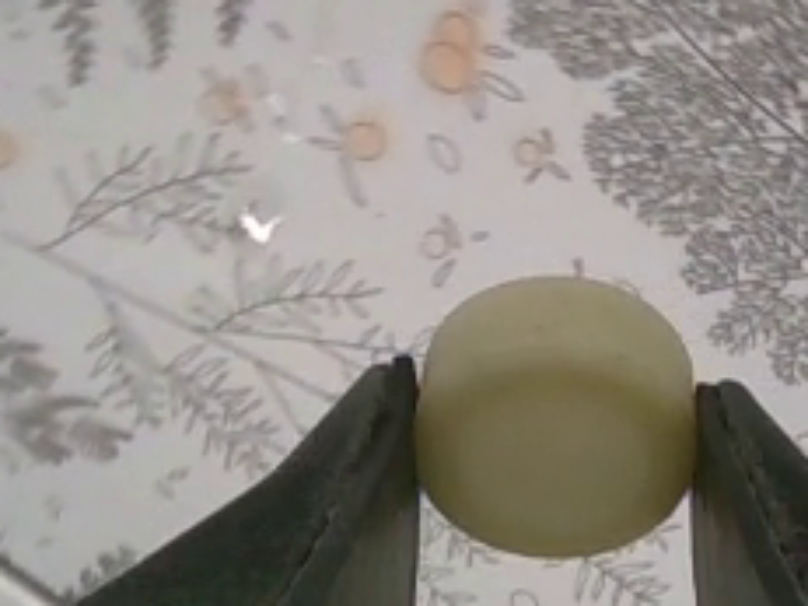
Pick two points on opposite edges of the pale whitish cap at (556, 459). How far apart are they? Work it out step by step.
Real size ≈ 2.9 cm
Opposite edges: (556, 278), (556, 558)
Size in the image = 558 - 278 = 280 px
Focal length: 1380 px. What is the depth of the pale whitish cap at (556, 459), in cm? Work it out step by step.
Depth = focal length × real size / size in the image = 1380 × 2.9 / 280 = 14.3 cm
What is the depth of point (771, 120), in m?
0.272
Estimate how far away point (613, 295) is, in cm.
14.1
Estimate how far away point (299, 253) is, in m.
0.300
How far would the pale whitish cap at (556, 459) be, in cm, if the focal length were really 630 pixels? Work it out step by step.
Depth = focal length × real size / size in the image = 630 × 2.9 / 280 = 6.5 cm
